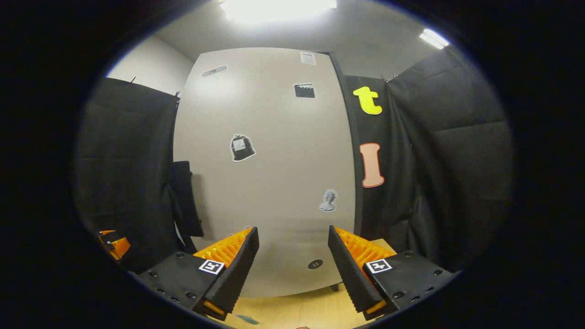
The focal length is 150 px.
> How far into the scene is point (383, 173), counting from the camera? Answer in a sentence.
It's 71.0 cm away.
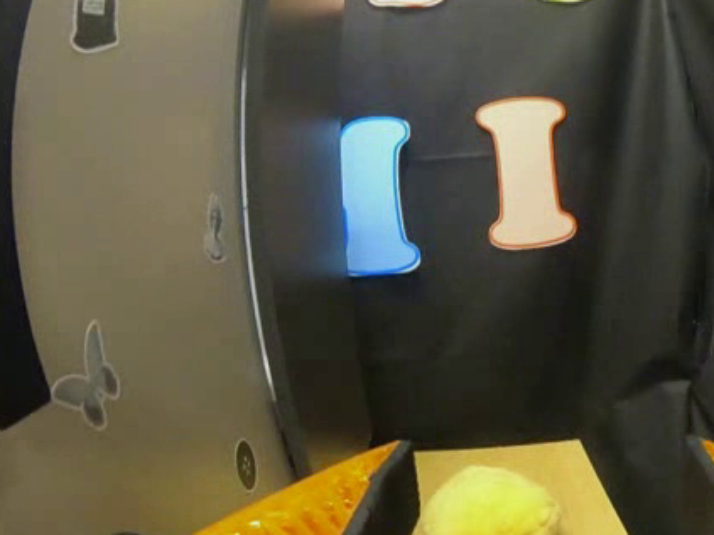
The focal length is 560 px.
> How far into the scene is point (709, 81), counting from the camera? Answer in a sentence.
It's 61.7 cm away.
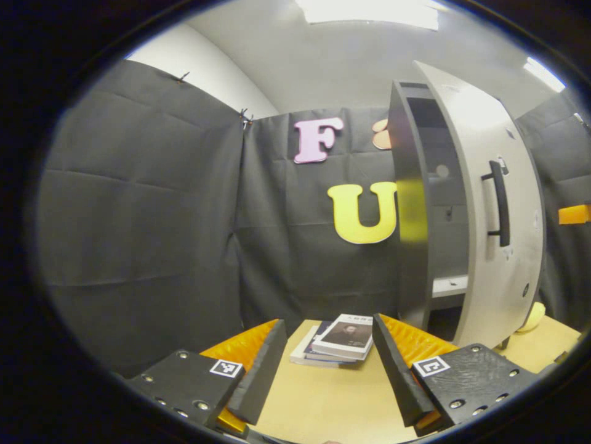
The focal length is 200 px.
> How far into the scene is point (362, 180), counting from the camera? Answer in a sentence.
It's 98.6 cm away.
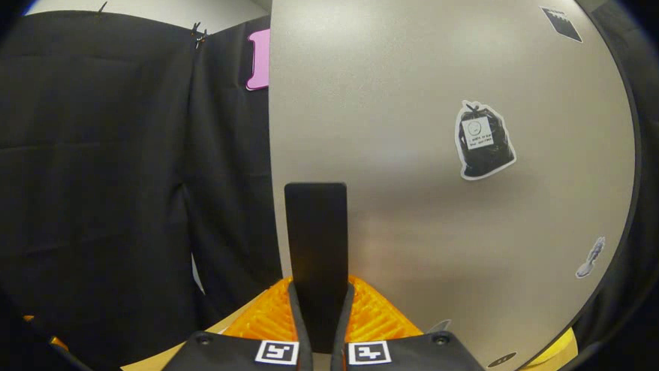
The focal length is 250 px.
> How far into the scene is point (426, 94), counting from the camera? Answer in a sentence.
It's 14.2 cm away.
